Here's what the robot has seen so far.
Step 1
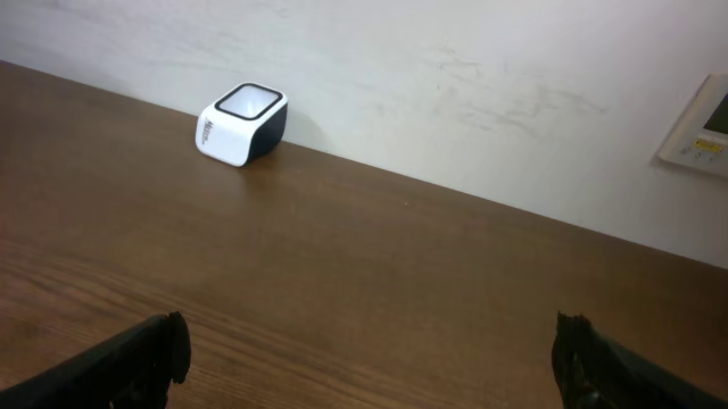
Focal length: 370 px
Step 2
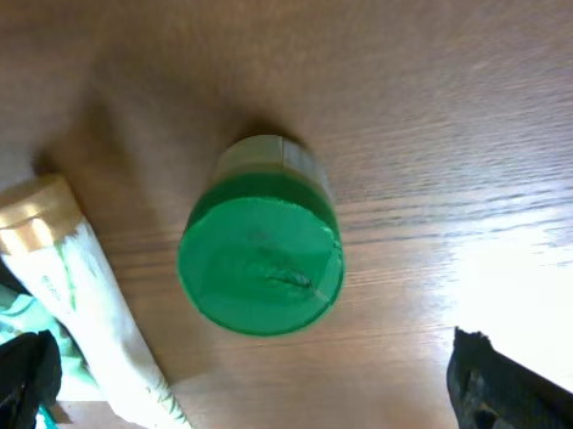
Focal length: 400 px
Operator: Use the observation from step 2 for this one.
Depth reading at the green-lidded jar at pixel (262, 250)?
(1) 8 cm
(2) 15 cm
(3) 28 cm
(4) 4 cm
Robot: 2
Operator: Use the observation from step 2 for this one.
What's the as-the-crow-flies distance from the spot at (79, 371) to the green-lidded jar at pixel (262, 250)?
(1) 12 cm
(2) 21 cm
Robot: 2
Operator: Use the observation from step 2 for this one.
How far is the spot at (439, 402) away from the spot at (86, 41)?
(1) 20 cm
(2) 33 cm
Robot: 2
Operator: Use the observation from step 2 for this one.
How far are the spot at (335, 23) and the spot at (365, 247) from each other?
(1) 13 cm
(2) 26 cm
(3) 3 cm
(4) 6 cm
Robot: 1
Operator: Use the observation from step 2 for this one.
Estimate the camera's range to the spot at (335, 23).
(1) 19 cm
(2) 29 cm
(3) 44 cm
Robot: 1
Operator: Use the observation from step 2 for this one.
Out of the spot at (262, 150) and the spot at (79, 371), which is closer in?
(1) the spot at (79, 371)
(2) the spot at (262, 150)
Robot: 2
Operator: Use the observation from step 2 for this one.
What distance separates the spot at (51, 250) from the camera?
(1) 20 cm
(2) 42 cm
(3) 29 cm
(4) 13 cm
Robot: 1
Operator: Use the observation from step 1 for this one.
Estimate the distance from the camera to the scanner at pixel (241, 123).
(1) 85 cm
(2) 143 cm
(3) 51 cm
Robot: 3
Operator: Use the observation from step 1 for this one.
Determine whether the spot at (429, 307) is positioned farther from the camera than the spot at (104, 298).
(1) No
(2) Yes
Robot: 2
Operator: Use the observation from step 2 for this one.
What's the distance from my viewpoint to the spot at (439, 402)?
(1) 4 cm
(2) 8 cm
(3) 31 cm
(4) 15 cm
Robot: 3
